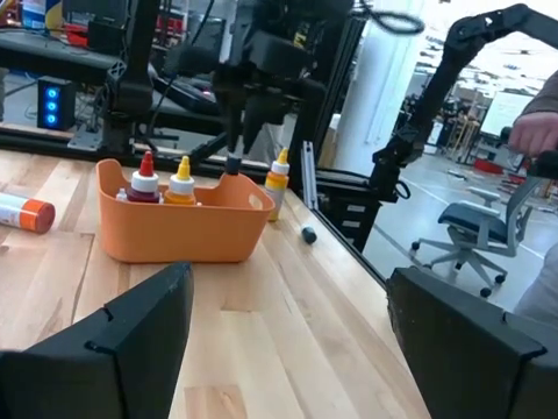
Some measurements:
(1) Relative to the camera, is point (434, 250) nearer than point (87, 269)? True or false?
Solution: false
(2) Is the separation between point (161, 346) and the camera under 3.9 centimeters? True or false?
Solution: false
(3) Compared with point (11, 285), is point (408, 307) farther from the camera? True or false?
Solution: false
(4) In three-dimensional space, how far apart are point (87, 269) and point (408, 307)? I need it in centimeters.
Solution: 38.9 centimeters
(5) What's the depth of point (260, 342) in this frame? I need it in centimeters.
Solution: 36.3 centimeters
